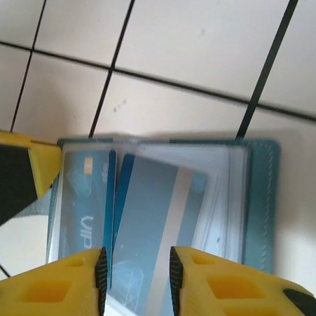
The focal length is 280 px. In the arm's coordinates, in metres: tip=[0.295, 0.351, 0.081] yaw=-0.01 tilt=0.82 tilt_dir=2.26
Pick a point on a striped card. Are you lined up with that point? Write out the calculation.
Striped card: pixel (153, 206)
Going straight down, the gripper lands at: (201, 238)
Offset right in the picture ≈ -0.026 m
Offset up in the picture ≈ 0.016 m
Picture right, in the arm's axes = (cos(yaw), sin(yaw)) = (cos(-0.01), sin(-0.01)) = (1.000, -0.010)
Picture up, in the arm's axes = (-sin(yaw), cos(yaw)) = (0.010, 1.000)
Move = offset right × picture right + offset up × picture up = -0.026 × (1.000, -0.010) + 0.016 × (0.010, 1.000) = (-0.026, 0.016) m
Target = tip + move = (0.295, 0.351) + (-0.026, 0.016) = (0.269, 0.367) m
Distance to move = √((-0.026)² + 0.016²) = 0.031 m
Lined up (within 0.02 m)? 0.031 ≥ 0.02, so no
